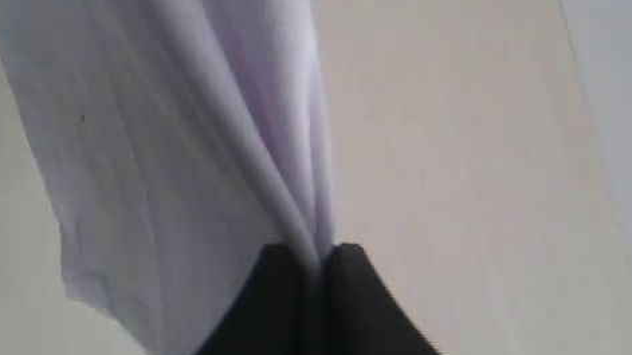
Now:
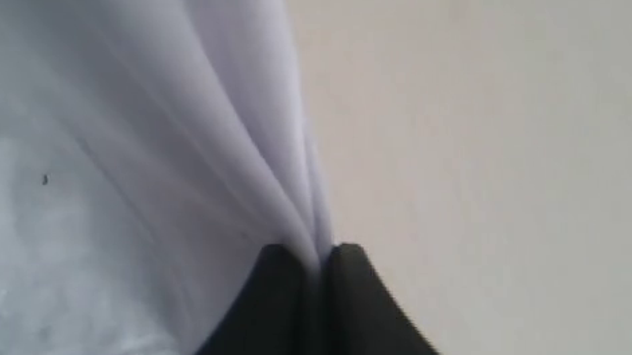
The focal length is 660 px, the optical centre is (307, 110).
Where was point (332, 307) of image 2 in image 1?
on the gripper
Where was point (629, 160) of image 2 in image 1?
[343, 194]
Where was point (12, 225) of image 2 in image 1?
out of view
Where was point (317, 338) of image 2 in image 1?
on the gripper
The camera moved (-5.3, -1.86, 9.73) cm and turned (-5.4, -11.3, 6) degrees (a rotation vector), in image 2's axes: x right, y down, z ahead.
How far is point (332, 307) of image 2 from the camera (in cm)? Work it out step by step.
In image 1: it moves with the camera, so can't triangulate
Depth by eye ~ 9.4 cm
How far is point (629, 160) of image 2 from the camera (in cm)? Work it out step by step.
In image 1: (343, 194)
Lens distortion: small
Corrected for the turn = (343, 194) rotated by (5.4, 11.3, -6) degrees = (481, 122)
Shift in x = 481 - 629 = -148 px
Pixels from centre = 481 - 307 = 174 px
Depth = (focal length * move right - pixels from centre * move ahead) / shift = (660 * (-5.3) - 174 * 9.73) / (-148) = (-3498 - 1693.02) / (-148) = -5191.02 / (-148) = 35.1 cm
